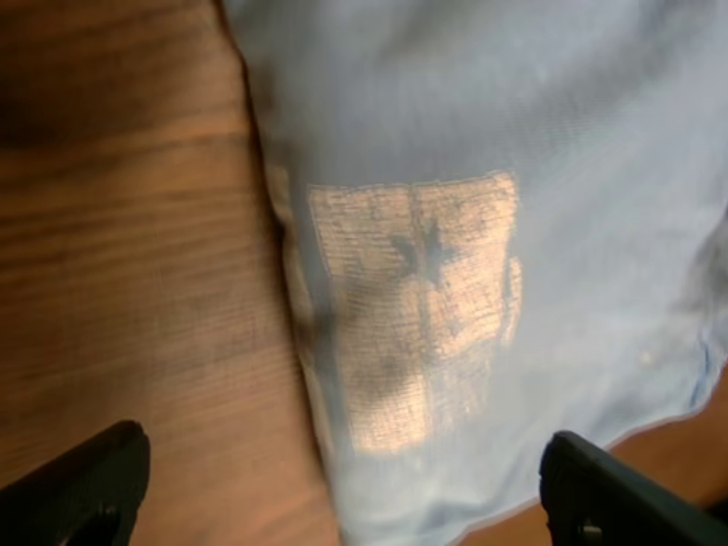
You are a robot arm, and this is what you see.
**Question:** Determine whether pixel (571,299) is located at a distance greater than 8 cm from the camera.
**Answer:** yes

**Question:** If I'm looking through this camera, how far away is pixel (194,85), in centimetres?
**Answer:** Roughly 12.8 cm from the viewpoint.

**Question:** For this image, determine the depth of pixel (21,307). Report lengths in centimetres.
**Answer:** Close to 13.7 cm.

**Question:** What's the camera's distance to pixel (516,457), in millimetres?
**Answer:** Approximately 227 mm.

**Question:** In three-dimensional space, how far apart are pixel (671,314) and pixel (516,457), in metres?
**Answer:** Around 0.096 m, point to point.

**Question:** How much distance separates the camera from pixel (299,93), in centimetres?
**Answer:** Depth: 12.6 cm.

